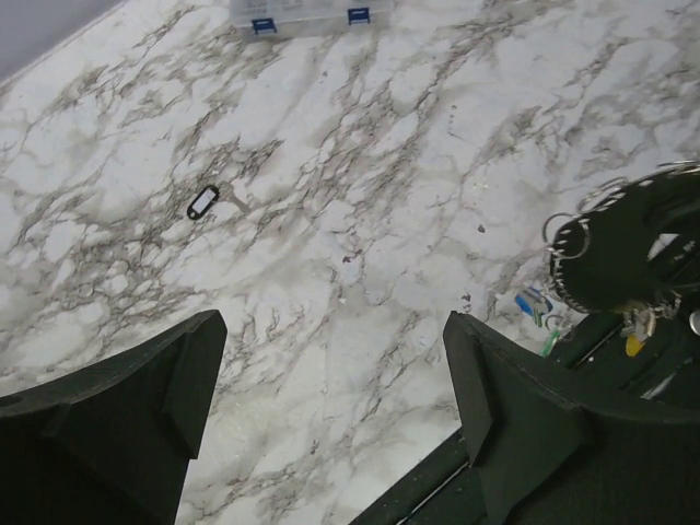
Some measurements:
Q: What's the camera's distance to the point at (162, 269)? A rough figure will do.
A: 49 centimeters.
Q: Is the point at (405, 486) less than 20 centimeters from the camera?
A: No.
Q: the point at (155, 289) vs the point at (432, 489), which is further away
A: The point at (155, 289).
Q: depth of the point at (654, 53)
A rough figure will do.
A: 51 centimeters.
